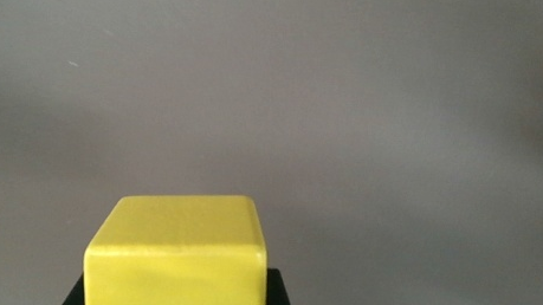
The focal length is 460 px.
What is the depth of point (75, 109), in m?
0.33
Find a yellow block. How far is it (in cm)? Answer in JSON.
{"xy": [174, 264], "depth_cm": 12.7}
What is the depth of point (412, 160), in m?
0.33
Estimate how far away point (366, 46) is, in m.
0.32
